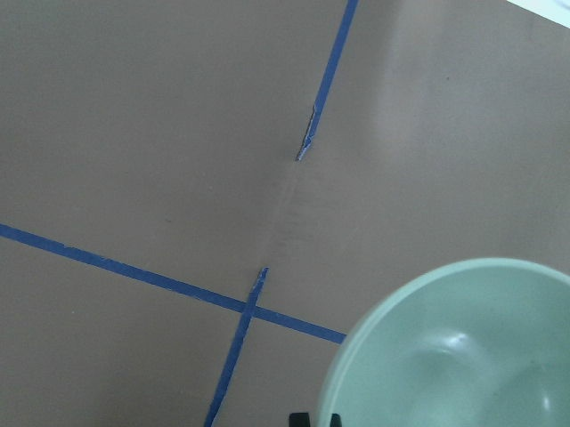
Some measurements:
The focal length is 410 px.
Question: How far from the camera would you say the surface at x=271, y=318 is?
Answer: 37.7 cm.

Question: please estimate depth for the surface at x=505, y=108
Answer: 44.0 cm.

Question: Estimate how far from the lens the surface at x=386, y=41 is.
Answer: 42.8 cm.

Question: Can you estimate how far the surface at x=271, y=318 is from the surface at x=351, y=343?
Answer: 20.0 cm.

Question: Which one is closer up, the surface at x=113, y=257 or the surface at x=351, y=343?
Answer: The surface at x=351, y=343.

